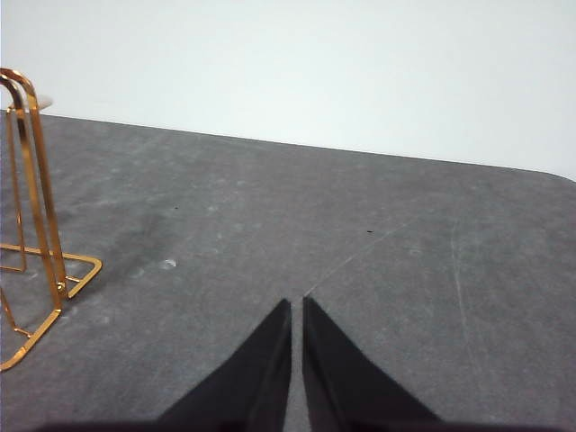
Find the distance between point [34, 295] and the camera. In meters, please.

about 0.324 meters

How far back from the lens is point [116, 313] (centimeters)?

about 31.6 centimeters

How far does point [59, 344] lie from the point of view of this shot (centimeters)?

about 28.5 centimeters

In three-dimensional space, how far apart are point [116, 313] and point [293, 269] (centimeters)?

about 15.7 centimeters

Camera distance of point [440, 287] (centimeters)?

about 38.8 centimeters

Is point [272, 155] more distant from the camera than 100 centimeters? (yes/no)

no

